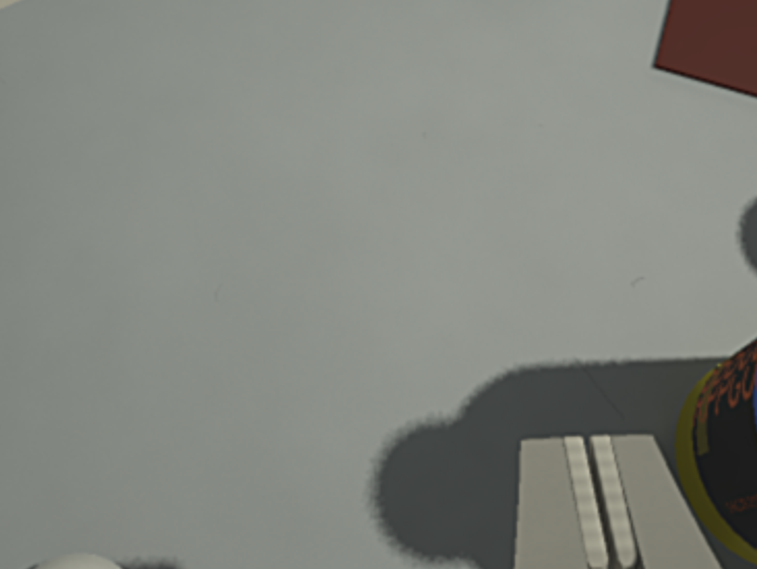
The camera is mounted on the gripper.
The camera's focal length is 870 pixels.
> I need to line up with point (x=166, y=267). How far sideways?
3 in left
> How far to go forward till I'm level with point (x=166, y=267)?
approximately 5 in
> In the approach direction, what's the distance between the fingertips and point (x=559, y=412)?
approximately 4 in
